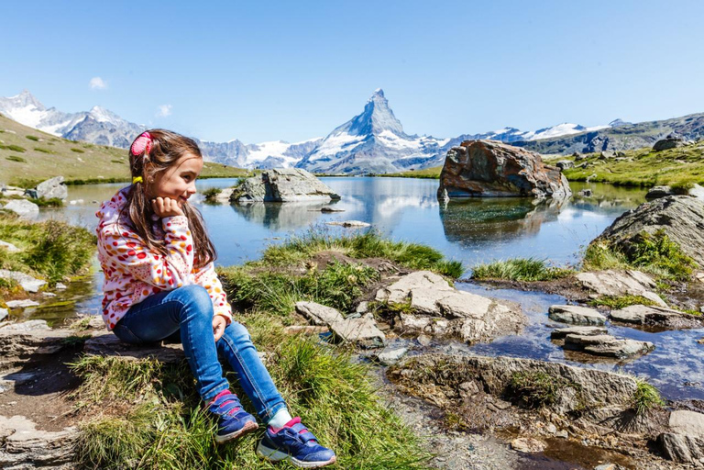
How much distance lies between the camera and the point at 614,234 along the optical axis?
14.4m

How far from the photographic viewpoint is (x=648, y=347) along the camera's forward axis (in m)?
6.61

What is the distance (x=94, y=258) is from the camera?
539 inches

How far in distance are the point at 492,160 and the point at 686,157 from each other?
5891cm

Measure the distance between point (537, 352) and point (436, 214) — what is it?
71.8 ft

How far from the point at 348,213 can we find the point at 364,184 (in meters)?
45.3

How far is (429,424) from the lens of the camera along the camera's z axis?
4.71 meters

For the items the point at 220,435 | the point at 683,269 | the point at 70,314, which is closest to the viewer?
the point at 220,435

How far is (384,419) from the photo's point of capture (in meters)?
4.16

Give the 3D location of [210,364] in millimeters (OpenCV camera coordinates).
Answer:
(-1118, 1024, 3367)

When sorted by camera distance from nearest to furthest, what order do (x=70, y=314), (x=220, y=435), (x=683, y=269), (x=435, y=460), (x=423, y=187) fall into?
(x=220, y=435), (x=435, y=460), (x=70, y=314), (x=683, y=269), (x=423, y=187)

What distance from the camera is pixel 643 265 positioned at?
469 inches

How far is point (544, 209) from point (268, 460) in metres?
30.7

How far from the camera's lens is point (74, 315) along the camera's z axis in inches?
327

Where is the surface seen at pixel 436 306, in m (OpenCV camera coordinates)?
(1.60, 1.34, 8.04)

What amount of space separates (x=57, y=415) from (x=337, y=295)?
19.7ft

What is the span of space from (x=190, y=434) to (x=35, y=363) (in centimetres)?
205

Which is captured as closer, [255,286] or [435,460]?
[435,460]

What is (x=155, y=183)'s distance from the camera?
3.63 metres

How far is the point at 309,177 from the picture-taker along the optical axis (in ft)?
128

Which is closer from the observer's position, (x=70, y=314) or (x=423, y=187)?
(x=70, y=314)

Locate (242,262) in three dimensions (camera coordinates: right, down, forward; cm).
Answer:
(-318, 81, 1237)

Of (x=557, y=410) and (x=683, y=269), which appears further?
(x=683, y=269)
